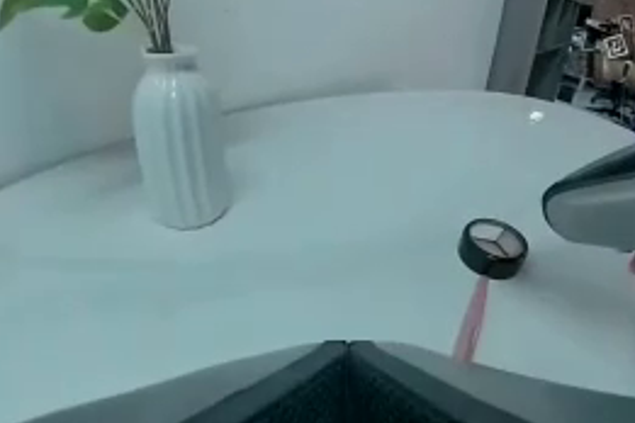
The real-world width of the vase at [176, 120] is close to 2 inches.
